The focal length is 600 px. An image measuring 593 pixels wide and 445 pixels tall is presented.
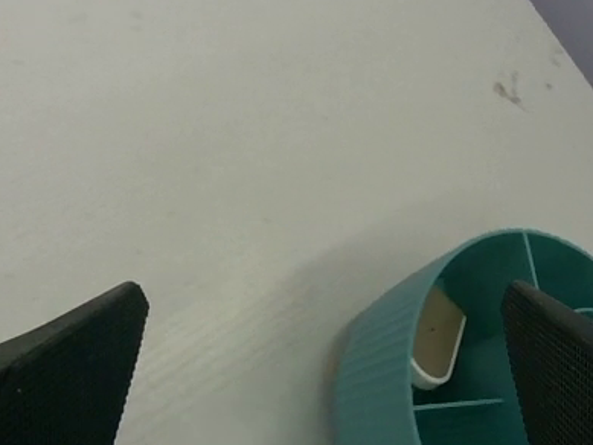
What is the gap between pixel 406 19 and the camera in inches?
16.88

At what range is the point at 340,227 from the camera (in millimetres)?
341

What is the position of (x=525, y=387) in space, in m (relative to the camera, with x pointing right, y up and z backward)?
(0.048, -0.035, -0.120)

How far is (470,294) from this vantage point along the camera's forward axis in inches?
11.20

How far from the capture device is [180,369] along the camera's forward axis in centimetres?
28.1

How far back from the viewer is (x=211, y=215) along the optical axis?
31.6cm

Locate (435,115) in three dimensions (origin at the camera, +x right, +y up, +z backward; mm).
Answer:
(96, 74, -404)

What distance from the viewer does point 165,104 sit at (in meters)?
0.33

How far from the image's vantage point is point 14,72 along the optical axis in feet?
1.00

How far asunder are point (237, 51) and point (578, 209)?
0.27 m

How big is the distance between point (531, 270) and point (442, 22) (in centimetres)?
25.5

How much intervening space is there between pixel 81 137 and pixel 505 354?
226 mm

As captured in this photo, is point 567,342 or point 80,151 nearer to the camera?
point 567,342

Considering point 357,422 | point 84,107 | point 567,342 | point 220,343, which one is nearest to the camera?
point 567,342

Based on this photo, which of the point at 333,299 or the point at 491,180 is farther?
the point at 491,180

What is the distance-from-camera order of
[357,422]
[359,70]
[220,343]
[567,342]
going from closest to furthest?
1. [567,342]
2. [357,422]
3. [220,343]
4. [359,70]

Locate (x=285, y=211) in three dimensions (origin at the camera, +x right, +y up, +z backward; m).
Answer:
(-0.005, 0.006, -0.332)

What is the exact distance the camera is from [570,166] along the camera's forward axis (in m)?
0.44

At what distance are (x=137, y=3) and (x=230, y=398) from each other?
0.741 ft

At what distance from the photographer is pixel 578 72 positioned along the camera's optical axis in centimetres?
48.8

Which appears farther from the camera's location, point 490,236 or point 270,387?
point 270,387

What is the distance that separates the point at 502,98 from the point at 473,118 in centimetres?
4.0

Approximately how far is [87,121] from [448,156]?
0.22 meters
